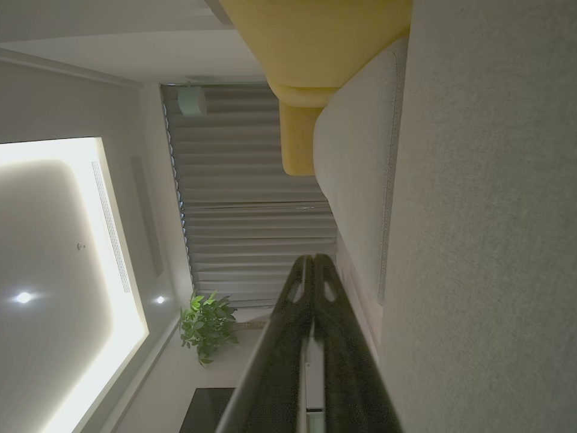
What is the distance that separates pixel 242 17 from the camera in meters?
0.598

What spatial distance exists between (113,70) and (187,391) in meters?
3.053

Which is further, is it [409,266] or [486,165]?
[409,266]

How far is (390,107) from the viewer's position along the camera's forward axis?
0.529m

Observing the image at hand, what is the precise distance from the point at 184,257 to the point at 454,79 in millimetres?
4244

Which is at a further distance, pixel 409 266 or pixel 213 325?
pixel 213 325

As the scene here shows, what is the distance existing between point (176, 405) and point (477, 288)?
11.113ft

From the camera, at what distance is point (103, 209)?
295.4cm

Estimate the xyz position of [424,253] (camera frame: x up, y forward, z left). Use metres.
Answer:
(-0.034, 0.265, -0.126)

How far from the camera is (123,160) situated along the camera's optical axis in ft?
11.010

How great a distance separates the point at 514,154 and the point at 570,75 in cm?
4.3

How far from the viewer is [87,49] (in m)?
1.967

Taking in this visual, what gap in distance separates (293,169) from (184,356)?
8.225ft

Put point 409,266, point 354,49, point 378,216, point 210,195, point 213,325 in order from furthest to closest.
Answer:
point 210,195, point 213,325, point 354,49, point 378,216, point 409,266

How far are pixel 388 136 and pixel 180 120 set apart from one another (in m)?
3.597

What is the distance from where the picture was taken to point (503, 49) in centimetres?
16.8

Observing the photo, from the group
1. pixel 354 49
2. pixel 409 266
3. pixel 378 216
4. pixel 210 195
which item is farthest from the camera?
pixel 210 195

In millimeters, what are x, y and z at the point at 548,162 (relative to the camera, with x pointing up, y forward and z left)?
(26, 133, -125)

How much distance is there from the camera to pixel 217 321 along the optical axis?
3.508m

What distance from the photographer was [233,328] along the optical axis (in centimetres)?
364.6

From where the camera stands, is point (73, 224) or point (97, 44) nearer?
point (97, 44)

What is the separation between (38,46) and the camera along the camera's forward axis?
73.73 inches

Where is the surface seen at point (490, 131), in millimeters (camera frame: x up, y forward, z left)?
(53, 177, -125)
